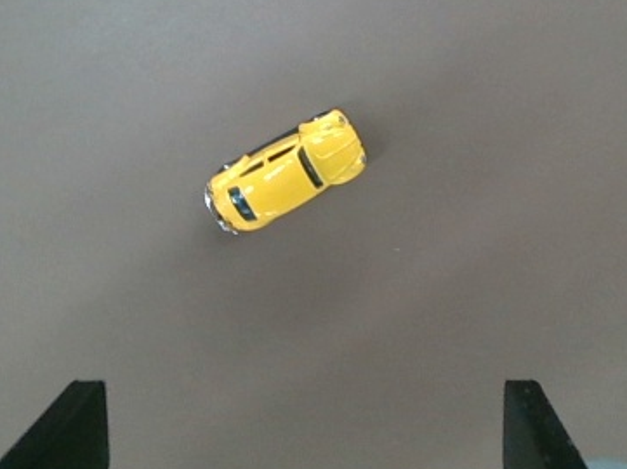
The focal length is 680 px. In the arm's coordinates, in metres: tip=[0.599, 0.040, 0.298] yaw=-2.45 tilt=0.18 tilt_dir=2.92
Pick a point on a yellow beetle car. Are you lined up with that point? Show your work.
Yellow beetle car: at (318, 155)
Going straight down, the gripper lands at: (284, 128)
Error right in the image ≈ 0.021 m
Error up in the image ≈ -0.014 m
Image right, in the arm's axes = (cos(yaw), sin(yaw)) = (cos(-2.45), sin(-2.45)) = (-0.770, -0.638)
Image up, in the arm's axes = (-sin(yaw), cos(yaw)) = (0.638, -0.770)
Move = error right * image right + error up * image up = 0.021 * (-0.770, -0.638) + (-0.014) * (0.638, -0.770) = (-0.025, -0.003) m
New position = tip + move = (0.599, 0.040) + (-0.025, -0.003) = (0.574, 0.037) m
Distance to move = sqrt((-0.025)^2 + (-0.003)^2) = 0.025 m
Lined up (within 0.02 m)? 0.025 >= 0.02, so no
